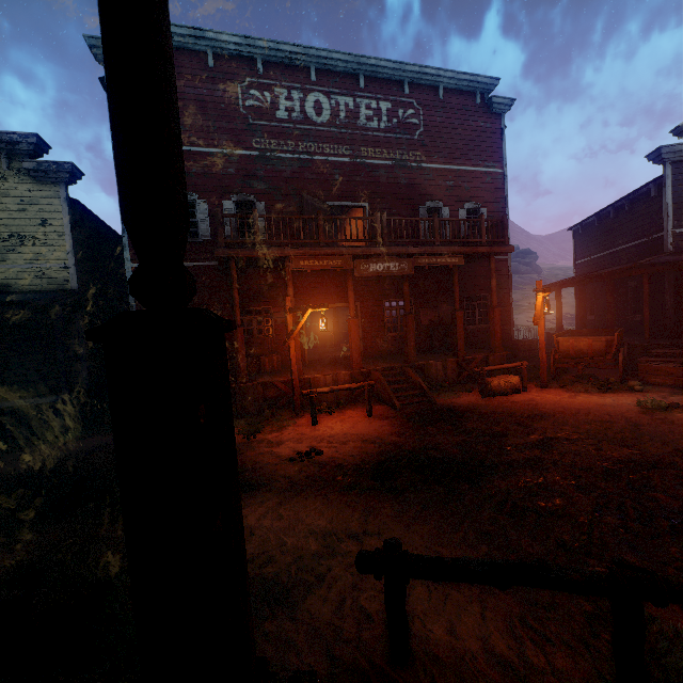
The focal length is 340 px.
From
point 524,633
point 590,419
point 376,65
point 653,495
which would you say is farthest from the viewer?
point 376,65

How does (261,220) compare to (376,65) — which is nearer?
(261,220)

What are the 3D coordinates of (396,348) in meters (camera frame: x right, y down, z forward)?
(2.35, 0.30, 14.62)

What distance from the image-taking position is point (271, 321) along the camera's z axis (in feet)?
42.9

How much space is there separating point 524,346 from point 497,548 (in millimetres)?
14847

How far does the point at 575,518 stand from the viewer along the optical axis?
4160 millimetres

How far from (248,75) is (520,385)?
48.2ft

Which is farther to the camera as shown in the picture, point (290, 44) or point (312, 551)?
point (290, 44)

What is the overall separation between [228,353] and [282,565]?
977 centimetres

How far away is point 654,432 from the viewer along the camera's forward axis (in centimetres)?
663

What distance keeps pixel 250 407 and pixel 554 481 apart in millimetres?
7762

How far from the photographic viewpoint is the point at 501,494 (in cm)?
482

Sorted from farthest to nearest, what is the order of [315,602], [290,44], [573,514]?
[290,44]
[573,514]
[315,602]

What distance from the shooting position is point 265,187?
12781mm

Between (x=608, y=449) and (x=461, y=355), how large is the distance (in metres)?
6.45

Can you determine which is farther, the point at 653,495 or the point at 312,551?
the point at 653,495

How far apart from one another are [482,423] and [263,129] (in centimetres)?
1252

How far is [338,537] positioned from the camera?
163 inches

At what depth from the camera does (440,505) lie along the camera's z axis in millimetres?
4668

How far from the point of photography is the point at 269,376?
435 inches

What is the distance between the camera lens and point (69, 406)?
376 inches

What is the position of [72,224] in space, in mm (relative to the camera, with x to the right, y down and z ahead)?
(-8717, -3780, 11047)

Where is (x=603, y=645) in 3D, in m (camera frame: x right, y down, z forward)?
(1.98, 2.30, 2.59)
